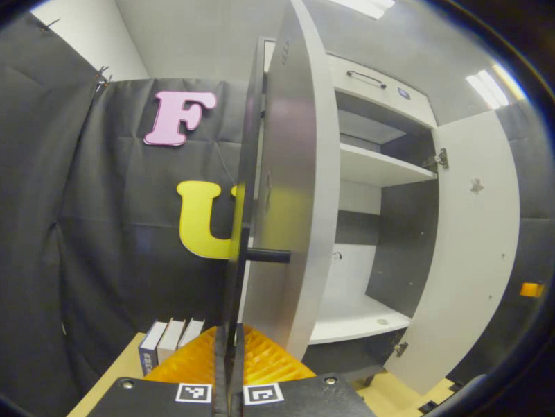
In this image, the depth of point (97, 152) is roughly 45 cm.
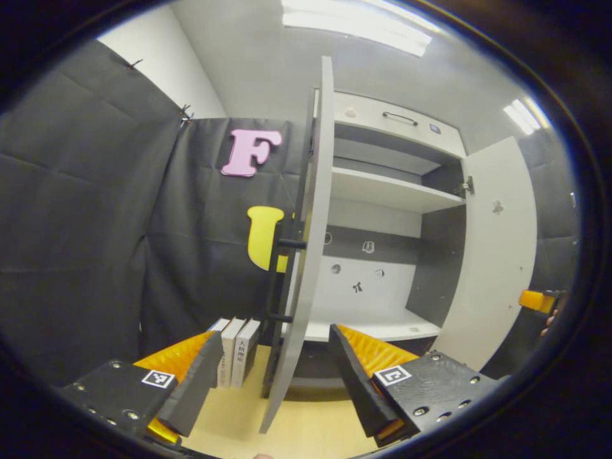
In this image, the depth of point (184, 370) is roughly 6 cm.
